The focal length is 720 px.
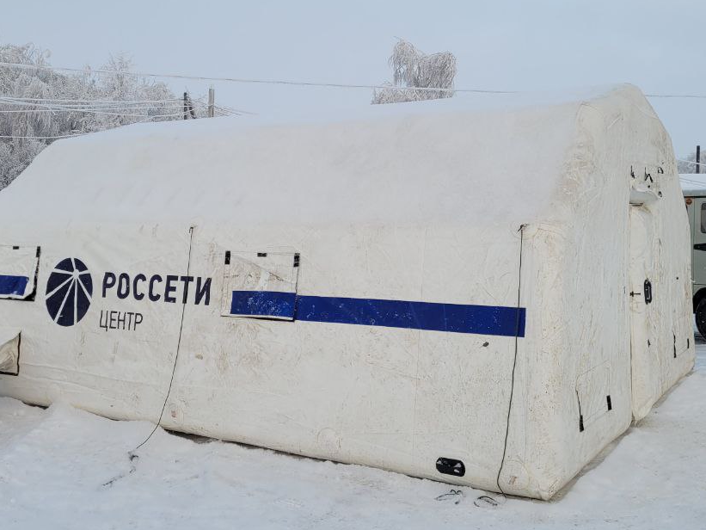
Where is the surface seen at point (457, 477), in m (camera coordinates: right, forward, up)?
(0.72, 4.96, -1.45)

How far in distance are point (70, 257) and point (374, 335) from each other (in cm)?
340

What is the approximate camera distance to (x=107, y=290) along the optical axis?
6723 mm

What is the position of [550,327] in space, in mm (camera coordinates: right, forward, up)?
(1294, 4713, -407)

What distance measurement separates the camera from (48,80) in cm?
2984

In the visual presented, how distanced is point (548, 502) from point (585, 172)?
7.37 ft

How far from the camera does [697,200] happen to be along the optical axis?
10.5 m

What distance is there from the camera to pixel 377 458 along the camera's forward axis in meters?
5.28

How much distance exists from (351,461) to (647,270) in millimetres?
3269

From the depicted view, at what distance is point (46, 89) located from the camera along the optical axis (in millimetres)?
28209

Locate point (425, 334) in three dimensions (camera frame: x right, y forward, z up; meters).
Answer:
(0.51, 5.13, -0.49)

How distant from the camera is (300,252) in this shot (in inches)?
226

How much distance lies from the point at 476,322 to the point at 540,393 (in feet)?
2.06

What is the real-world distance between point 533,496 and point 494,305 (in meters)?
1.26

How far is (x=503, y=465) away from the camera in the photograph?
4782 mm

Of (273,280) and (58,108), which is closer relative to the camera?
(273,280)

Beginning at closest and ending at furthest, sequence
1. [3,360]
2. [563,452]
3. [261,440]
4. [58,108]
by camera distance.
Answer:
[563,452]
[261,440]
[3,360]
[58,108]

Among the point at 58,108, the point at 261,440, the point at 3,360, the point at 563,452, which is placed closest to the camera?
the point at 563,452

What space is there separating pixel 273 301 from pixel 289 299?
0.51ft

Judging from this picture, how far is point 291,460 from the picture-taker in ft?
18.2

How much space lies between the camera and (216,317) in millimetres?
6084

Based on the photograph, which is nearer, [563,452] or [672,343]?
[563,452]
